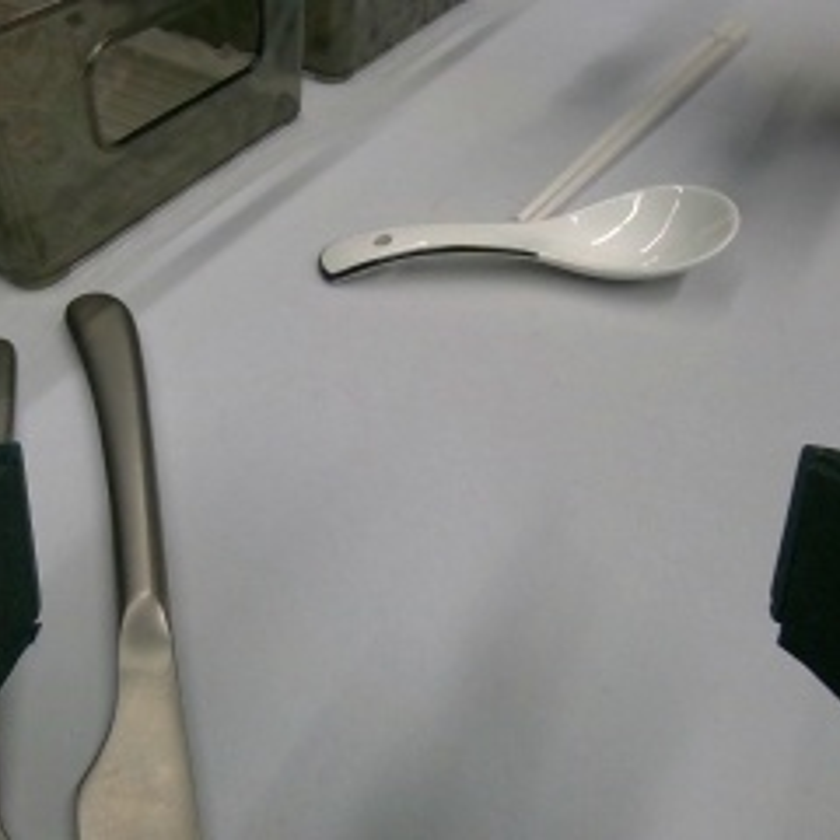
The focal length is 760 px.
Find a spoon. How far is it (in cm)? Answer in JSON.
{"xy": [638, 236], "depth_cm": 25.5}
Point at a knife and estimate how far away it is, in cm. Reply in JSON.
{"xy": [138, 799], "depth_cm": 14.1}
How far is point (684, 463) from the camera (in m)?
0.20
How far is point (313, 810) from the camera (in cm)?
14.2
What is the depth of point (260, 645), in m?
0.16
